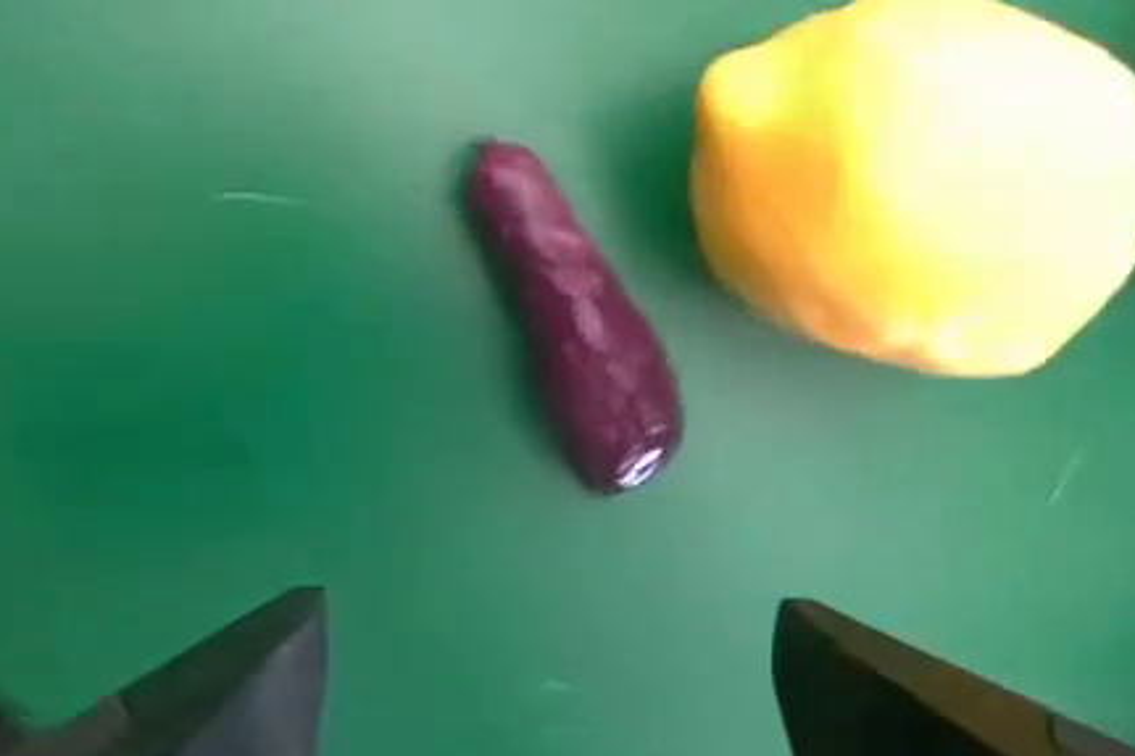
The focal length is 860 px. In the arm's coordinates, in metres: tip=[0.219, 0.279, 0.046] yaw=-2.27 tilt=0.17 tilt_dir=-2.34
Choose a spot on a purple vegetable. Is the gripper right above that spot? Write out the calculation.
Purple vegetable: pixel (570, 317)
Where the gripper would land: (492, 493)
Offset right in the picture ≈ 0.009 m
Offset up in the picture ≈ 0.033 m
Picture right, in the arm's axes = (cos(yaw), sin(yaw)) = (cos(-2.27), sin(-2.27)) = (-0.644, -0.765)
Picture up, in the arm's axes = (-sin(yaw), cos(yaw)) = (0.765, -0.644)
Move = offset right × picture right + offset up × picture up = 0.009 × (-0.644, -0.765) + 0.033 × (0.765, -0.644) = (0.019, -0.028) m
Target = tip + move = (0.219, 0.279) + (0.019, -0.028) = (0.238, 0.251) m
Length of the move = √(0.019² + (-0.028)²) = 0.034 m
Lined up (within 0.02 m)? 0.034 ≥ 0.02, so no
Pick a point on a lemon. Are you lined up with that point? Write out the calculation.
Lemon: pixel (925, 185)
Where the gripper would land: (492, 493)
Offset right in the picture ≈ 0.044 m
Offset up in the picture ≈ 0.052 m
Picture right, in the arm's axes = (cos(yaw), sin(yaw)) = (cos(-2.27), sin(-2.27)) = (-0.644, -0.765)
Picture up, in the arm's axes = (-sin(yaw), cos(yaw)) = (0.765, -0.644)
Move = offset right × picture right + offset up × picture up = 0.044 × (-0.644, -0.765) + 0.052 × (0.765, -0.644) = (0.011, -0.067) m
Target = tip + move = (0.219, 0.279) + (0.011, -0.067) = (0.230, 0.212) m
Length of the move = √(0.011² + (-0.067)²) = 0.068 m
Lined up (within 0.02 m)? 0.068 ≥ 0.02, so no
